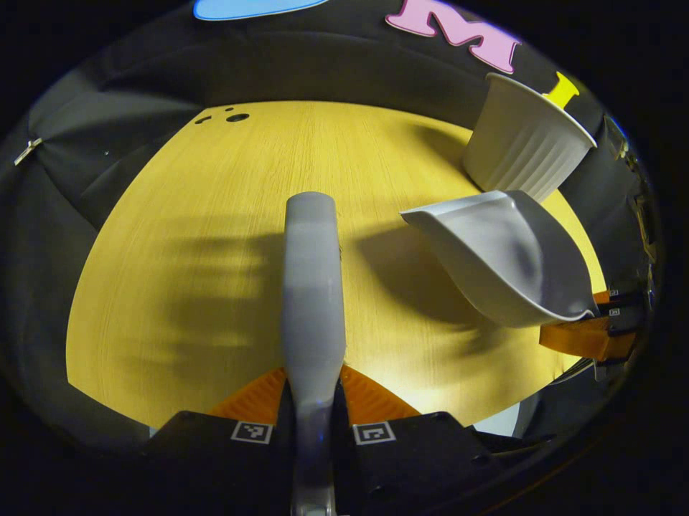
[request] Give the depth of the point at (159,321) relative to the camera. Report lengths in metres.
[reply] Somewhere near 0.155 metres.
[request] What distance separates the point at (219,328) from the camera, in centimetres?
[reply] 16.7 centimetres, roughly.
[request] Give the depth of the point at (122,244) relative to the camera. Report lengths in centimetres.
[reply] It's about 18.4 centimetres away.
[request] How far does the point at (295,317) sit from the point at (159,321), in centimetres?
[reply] It comes to 15.8 centimetres.
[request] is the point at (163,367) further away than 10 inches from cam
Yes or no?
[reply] No
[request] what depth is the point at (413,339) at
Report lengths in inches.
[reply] I'd say 7.3 inches.
